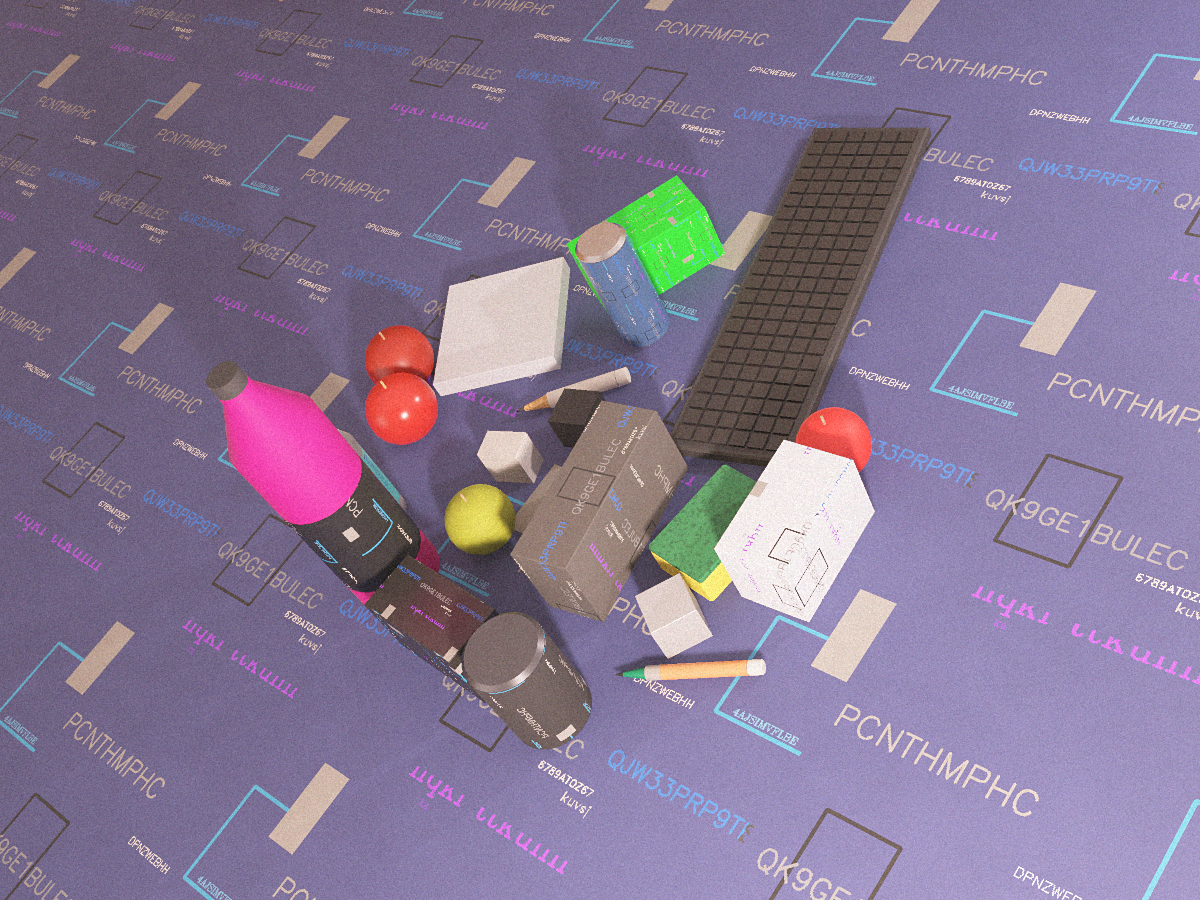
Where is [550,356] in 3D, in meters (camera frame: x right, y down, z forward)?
(-0.051, -0.096, 1.495)

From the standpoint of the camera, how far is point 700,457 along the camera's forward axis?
1358mm

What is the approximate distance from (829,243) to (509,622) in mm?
529

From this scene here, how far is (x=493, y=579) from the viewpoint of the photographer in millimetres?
1369

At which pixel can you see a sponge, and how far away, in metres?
[702,533], 1.260 metres

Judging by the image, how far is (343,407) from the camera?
160.4 cm

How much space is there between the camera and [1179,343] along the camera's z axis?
4.056 ft

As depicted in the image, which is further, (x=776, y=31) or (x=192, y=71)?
(x=192, y=71)

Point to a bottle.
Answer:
(316, 481)

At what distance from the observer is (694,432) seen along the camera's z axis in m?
1.37

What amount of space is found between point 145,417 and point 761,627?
34.21 inches

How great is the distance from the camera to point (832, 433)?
4.079 feet

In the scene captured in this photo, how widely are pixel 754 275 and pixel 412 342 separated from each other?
1.204 feet

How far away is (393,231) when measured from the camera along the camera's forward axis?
177.0cm

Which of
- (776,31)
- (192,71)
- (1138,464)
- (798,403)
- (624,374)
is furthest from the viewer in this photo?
(192,71)

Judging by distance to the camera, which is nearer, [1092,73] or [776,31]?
[1092,73]

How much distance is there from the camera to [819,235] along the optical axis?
146.2 cm

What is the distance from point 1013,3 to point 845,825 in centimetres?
95.7

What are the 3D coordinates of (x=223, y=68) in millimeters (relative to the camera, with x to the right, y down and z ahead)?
(-569, -576, 2192)
